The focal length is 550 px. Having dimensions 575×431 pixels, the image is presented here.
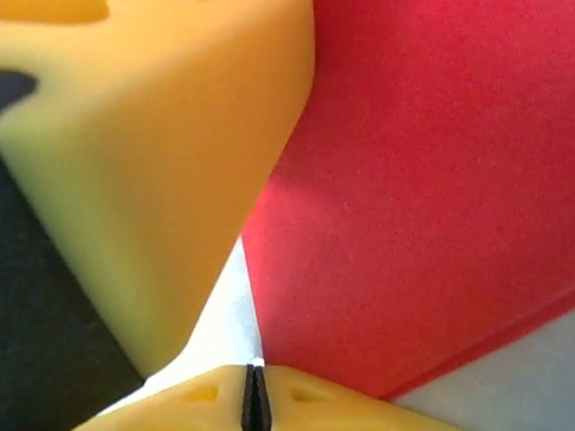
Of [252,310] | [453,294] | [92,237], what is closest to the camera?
[92,237]

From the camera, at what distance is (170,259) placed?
44 mm

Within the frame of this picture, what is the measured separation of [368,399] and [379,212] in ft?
0.093

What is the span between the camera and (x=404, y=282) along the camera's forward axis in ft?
0.215

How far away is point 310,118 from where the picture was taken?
0.213 feet

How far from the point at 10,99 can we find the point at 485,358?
0.190 ft

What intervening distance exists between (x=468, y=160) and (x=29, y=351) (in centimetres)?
4.3

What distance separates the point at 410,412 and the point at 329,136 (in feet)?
0.123

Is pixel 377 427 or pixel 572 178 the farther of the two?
pixel 377 427

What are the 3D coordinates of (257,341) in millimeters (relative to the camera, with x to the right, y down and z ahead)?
(-5, 21, 93)

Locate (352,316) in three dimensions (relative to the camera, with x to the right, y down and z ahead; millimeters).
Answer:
(8, 13, 73)

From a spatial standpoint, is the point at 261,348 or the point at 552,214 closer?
the point at 552,214

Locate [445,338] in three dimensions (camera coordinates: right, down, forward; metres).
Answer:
(0.018, 0.014, 0.065)

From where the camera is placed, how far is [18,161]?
0.095ft

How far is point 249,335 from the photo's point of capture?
94 millimetres

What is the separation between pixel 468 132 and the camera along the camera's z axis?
0.177 ft

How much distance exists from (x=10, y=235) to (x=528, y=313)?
5.0 centimetres

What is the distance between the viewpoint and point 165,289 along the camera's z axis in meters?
0.046

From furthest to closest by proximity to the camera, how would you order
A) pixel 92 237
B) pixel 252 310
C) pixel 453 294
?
pixel 252 310, pixel 453 294, pixel 92 237

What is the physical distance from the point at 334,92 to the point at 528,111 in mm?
20

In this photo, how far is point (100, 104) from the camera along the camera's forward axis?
0.031m

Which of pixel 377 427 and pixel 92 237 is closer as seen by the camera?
pixel 92 237

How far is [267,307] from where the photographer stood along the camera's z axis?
84 millimetres
